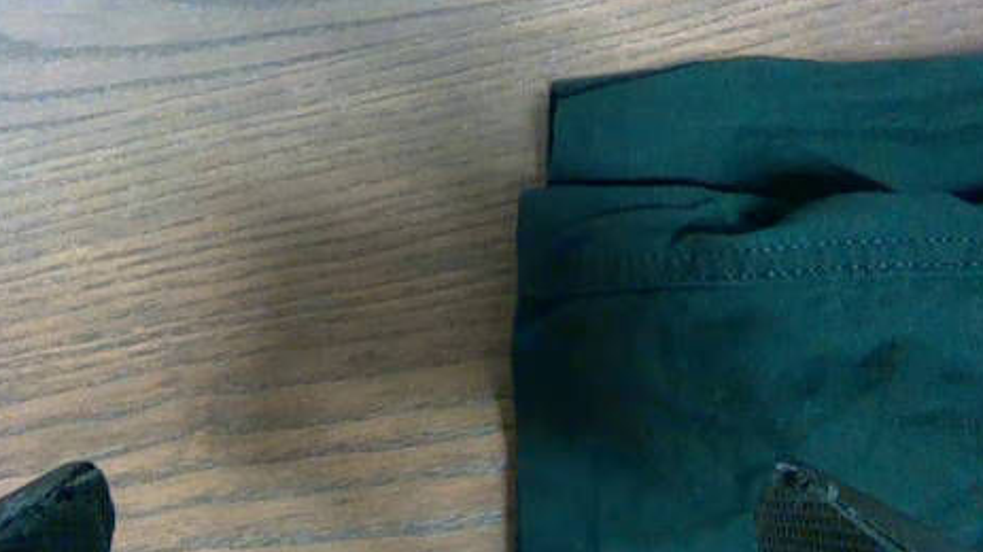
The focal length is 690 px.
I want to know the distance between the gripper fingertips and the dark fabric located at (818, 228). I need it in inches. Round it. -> 7 inches
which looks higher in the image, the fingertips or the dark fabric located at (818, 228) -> the dark fabric located at (818, 228)
